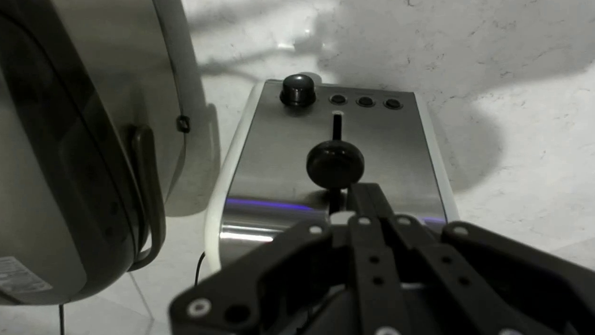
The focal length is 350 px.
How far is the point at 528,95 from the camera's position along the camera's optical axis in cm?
31.8

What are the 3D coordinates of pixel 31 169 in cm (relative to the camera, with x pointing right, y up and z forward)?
(-13.3, -0.1, 17.5)

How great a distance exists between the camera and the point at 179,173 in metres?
0.361

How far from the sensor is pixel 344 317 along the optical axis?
8.4 centimetres

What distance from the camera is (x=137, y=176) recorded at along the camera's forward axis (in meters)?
0.247

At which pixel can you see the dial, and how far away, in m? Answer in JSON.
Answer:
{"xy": [298, 89], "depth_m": 0.270}

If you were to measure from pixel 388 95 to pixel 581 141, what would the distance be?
8.52 inches

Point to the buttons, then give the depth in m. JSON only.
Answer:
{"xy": [365, 101], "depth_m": 0.283}

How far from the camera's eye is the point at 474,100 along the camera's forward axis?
0.327 m

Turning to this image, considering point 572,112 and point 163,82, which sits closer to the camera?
point 163,82

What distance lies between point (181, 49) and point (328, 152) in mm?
207

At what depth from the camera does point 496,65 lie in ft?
0.989

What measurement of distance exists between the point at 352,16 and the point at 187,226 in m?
0.376

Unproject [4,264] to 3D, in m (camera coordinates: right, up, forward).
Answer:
(-0.168, -0.056, 0.200)

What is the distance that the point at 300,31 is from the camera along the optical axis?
299mm

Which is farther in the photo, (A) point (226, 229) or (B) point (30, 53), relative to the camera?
(A) point (226, 229)

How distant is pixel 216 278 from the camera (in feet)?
0.314

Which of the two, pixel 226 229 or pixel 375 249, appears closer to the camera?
pixel 375 249

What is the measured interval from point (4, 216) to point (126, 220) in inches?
3.05
